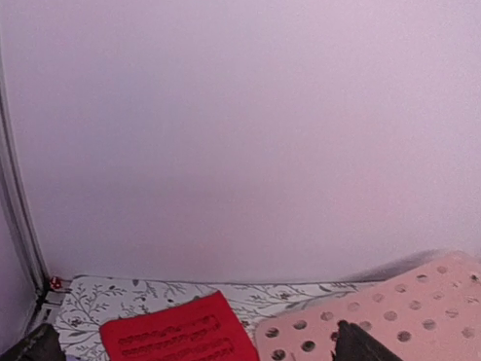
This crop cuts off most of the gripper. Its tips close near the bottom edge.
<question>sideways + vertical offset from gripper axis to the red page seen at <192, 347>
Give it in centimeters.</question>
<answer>0.8 to the left / 31.5 down</answer>
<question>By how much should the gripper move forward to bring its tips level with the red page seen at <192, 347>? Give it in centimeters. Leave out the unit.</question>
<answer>22.1</answer>
